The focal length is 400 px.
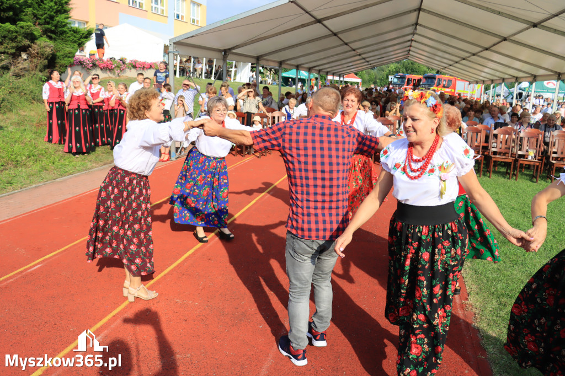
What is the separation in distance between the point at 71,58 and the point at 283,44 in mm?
8420

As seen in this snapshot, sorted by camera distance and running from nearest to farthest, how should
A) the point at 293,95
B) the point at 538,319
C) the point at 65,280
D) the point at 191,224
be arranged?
the point at 538,319
the point at 65,280
the point at 191,224
the point at 293,95

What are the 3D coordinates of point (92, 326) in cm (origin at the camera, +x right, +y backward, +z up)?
(-169, -359, -123)

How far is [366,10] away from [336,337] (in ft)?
35.7

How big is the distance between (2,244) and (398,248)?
5.19 m

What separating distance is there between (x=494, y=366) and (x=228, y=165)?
26.6 feet

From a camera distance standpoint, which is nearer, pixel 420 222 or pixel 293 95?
pixel 420 222

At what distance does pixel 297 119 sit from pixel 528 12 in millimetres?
9810

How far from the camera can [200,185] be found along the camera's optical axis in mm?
5270

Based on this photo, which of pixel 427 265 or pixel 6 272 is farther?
pixel 6 272

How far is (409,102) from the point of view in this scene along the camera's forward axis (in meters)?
2.62

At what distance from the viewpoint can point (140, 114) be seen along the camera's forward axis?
12.1ft

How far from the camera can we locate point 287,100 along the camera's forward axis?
1559cm

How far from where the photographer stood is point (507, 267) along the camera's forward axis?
488cm

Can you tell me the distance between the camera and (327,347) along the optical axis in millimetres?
3402

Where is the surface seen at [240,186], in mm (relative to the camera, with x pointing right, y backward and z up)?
(-881, -8508, 29)

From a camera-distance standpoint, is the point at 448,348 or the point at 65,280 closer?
the point at 448,348

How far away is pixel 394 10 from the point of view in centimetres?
1248

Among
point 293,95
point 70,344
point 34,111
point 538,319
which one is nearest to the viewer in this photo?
point 538,319

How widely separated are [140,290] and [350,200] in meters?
2.61

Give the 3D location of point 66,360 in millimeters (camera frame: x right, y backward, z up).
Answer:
(-1696, -3156, -1353)

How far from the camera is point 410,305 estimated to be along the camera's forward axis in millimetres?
2764

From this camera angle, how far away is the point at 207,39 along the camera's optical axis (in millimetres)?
10836
